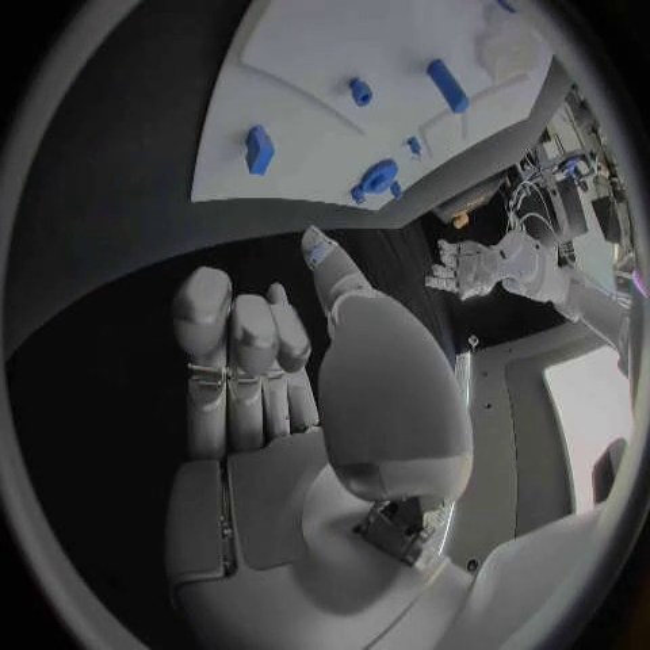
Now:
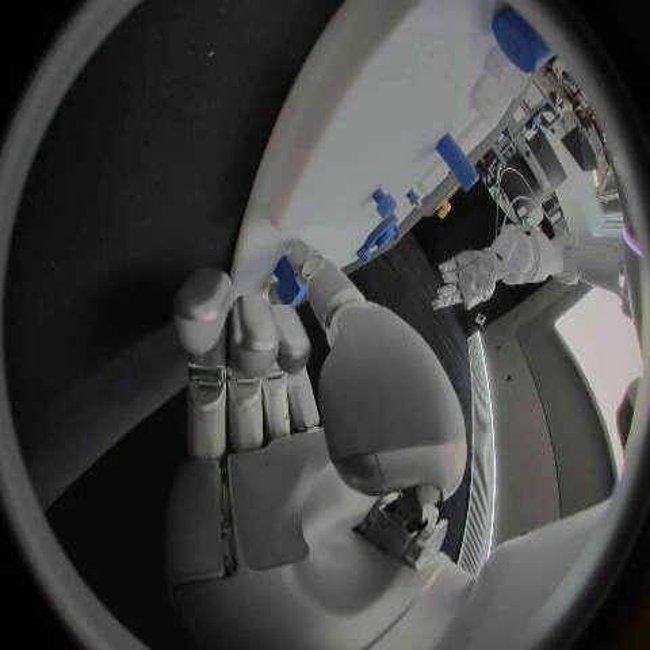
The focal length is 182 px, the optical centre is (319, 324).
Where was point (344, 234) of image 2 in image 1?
[332, 145]
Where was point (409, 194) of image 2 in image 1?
[410, 141]
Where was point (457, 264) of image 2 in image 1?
[458, 250]
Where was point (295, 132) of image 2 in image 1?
out of view
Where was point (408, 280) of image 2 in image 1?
[410, 275]
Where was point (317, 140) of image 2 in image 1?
out of view
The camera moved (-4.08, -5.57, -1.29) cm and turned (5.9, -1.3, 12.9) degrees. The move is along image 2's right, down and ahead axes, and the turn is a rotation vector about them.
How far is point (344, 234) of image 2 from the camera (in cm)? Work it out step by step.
Match in image 1: (332, 145)
Lens distortion: too large to triangulate
Depth by eye ≈ 18.0 cm
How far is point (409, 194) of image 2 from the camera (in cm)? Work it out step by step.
Match in image 1: (410, 141)
Lens distortion: too large to triangulate
Depth by eye ≈ 20.5 cm
